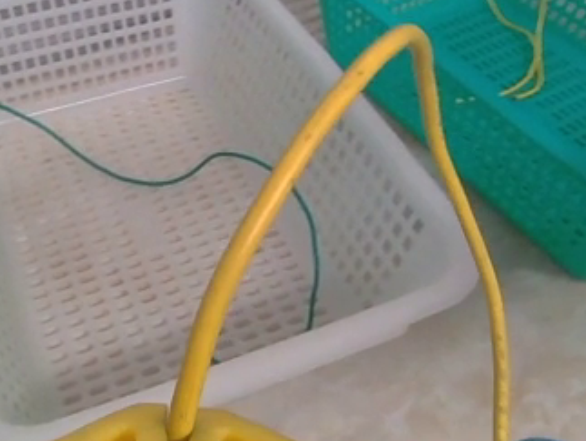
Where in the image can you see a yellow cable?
(534, 15)

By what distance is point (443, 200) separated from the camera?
1.278ft

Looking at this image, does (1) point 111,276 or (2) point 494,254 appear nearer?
(1) point 111,276

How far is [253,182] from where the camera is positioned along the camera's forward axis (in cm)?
51.6

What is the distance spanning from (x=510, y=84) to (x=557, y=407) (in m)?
0.289

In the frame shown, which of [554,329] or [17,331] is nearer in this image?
[17,331]

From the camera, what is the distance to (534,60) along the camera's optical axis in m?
0.638

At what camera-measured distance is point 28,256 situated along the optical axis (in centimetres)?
45.1

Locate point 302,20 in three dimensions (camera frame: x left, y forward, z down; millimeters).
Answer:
(-8, 663, -185)

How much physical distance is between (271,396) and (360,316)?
0.110m

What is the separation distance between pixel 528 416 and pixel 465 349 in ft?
0.162

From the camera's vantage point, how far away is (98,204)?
486mm

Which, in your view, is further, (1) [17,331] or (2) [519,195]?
(2) [519,195]

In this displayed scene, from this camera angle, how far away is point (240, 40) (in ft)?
1.711

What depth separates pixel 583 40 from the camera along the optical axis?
2.153 ft

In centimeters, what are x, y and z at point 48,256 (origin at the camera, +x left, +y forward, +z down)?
(16.0, 45.3, 2.4)

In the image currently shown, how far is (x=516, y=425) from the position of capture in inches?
16.94

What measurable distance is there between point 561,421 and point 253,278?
7.58 inches

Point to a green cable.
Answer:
[229, 155]
